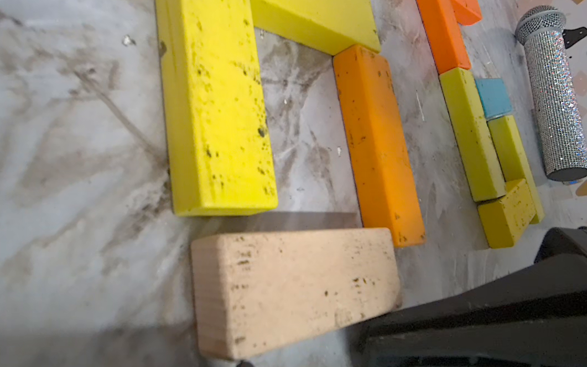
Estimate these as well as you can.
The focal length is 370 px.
Operator: please estimate depth for the surface at <69, 77>
Robot: 83 mm.
Operator: The surface at <229, 256> — depth?
Robot: 94 mm.
Operator: Nearer to camera: the surface at <581, 155>, or the surface at <258, 106>?
Robot: The surface at <258, 106>.
